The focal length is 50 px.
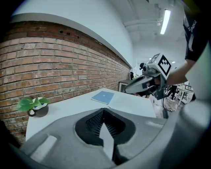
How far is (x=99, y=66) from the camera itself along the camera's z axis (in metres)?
0.754

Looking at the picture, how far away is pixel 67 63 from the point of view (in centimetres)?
39.6

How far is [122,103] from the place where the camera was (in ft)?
1.179

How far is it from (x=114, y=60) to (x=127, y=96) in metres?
0.919

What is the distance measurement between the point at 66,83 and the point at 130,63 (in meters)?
2.469

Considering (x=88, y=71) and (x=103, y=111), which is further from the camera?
(x=88, y=71)

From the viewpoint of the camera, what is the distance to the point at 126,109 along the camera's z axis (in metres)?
0.289

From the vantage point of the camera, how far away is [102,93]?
0.519m

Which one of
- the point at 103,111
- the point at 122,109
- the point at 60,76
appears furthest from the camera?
the point at 60,76

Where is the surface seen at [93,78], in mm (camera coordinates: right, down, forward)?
(-146, -70, 699)

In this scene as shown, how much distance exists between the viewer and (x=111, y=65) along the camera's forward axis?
100.8 cm

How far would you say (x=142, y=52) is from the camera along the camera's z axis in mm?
2338

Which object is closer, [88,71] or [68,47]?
[68,47]

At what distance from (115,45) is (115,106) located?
101.1cm

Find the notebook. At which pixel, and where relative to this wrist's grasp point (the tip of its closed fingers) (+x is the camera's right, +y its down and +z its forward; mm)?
(103,97), offset (-15, 69, 341)

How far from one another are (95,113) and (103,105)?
0.867 feet

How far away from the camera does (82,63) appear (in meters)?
0.527

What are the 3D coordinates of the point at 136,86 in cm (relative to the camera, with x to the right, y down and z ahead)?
(10.9, 0.9, 15.1)
